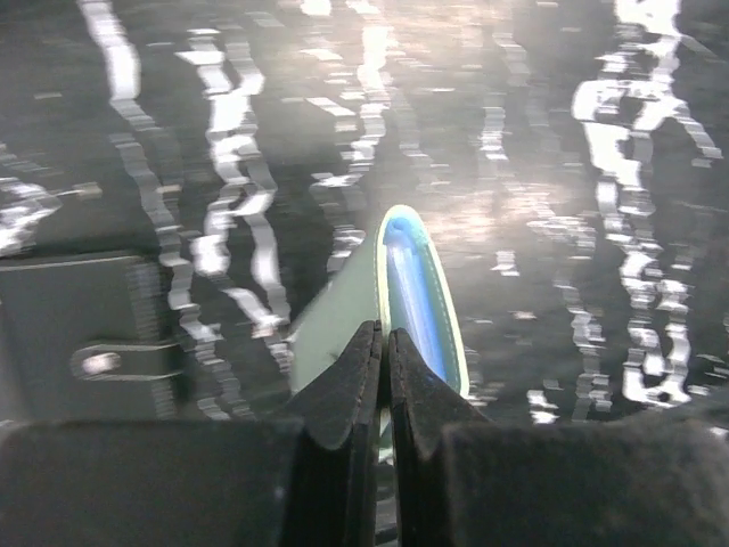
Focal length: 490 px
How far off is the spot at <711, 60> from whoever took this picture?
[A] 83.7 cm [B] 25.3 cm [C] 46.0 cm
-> B
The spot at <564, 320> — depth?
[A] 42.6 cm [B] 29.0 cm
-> B
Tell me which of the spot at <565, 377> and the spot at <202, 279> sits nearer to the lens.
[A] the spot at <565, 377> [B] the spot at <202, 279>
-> B
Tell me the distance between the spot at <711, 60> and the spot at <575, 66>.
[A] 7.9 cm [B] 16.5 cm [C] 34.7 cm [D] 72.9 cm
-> A
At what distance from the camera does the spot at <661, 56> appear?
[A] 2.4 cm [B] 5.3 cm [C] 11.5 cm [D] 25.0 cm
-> D
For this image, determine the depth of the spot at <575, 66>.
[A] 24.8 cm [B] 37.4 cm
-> A
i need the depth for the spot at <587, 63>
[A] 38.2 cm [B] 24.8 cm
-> B
